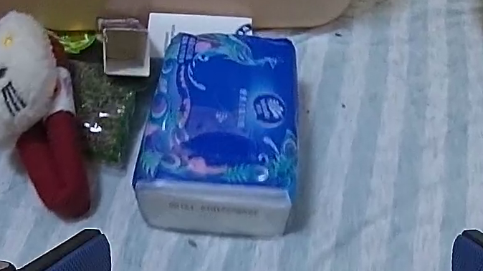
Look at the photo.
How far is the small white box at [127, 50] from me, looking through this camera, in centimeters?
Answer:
~26.5 cm
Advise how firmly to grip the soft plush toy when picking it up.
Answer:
Gently, without squeezing hard.
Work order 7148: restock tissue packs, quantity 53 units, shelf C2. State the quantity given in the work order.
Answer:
53 units
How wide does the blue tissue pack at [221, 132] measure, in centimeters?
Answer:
~7.0 cm
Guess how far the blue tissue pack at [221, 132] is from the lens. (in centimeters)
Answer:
~23.8 cm
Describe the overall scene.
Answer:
Several items rest on a pale cloth with blue-grey and white stripes. A blue patterned plastic-wrapped pack stands near the middle, with a plush toy, a green packet and a small open white box to its left. The edge of a beige object shows along the top, and two dark gripper tips appear at the bottom corners.
